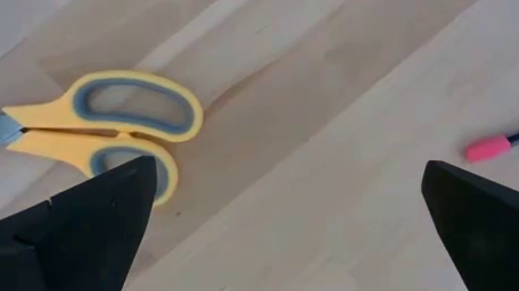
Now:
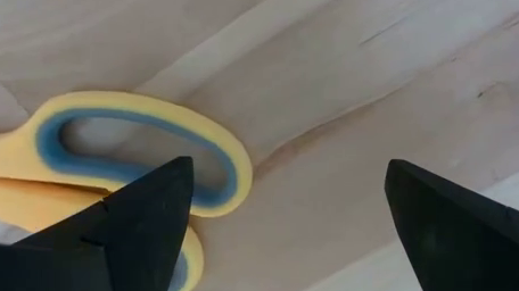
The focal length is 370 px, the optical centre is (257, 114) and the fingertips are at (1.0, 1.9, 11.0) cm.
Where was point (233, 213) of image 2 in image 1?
[194, 138]
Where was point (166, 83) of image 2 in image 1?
[151, 62]
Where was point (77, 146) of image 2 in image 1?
[100, 103]
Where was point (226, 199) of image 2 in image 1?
[188, 129]
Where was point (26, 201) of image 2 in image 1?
[67, 143]
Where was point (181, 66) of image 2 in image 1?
[159, 51]
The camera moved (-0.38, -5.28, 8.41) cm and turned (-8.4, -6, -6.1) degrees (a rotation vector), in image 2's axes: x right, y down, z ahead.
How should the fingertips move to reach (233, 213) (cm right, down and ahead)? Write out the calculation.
In image 1: (194, 138)
Lens distortion: small
Corrected for the turn = (194, 138) rotated by (8.4, 6, 6.1) degrees = (234, 79)
Shift in y = 79 − 213 = -134 px
Pixels from centre = 79 − 114 = -35 px
Depth = (focal length × move down − pixels from centre × move ahead) / shift = (370 × (-5.28) − (-35) × 8.41) / (-134) = (-1953.6 − (-294.35)) / (-134) = -1659.25 / (-134) = 12.4 cm
Right of the camera = (x − centre x) × depth / focal length = (233 − 257) × 12.4 / 370 = -0.8 cm
Down from the camera = (y − centre y) × depth / focal length = (213 − 114) × 12.4 / 370 = 3.3 cm
From the fingertips = (right, down, depth) − fingertips = (-0.8, 3.3, 12.4) − (1.0, 1.9, 11.0) = (-1.8, 1.4, 1.4) cm
Would closing now pinch that exact spot? no
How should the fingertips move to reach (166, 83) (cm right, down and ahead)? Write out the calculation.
In image 1: (151, 62)
Lens distortion: small
Corrected for the turn = (151, 62) rotated by (8.4, 6, 6.1) degrees = (198, -2)
Shift in y = -2 − 83 = -85 px
Pixels from centre = -2 − 114 = -116 px
Depth = (focal length × move down − pixels from centre × move ahead) / shift = (370 × (-5.28) − (-116) × 8.41) / (-85) = (-1953.6 − (-975.56)) / (-85) = -978.04 / (-85) = 11.5 cm
Right of the camera = (x − centre x) × depth / focal length = (166 − 257) × 11.5 / 370 = -2.8 cm
Down from the camera = (y − centre y) × depth / focal length = (83 − 114) × 11.5 / 370 = -1.0 cm
From the fingertips = (right, down, depth) − fingertips = (-2.8, -1.0, 11.5) − (1.0, 1.9, 11.0) = (-3.8, -2.9, 0.5) cm
Would closing now pinch that exact spot? no
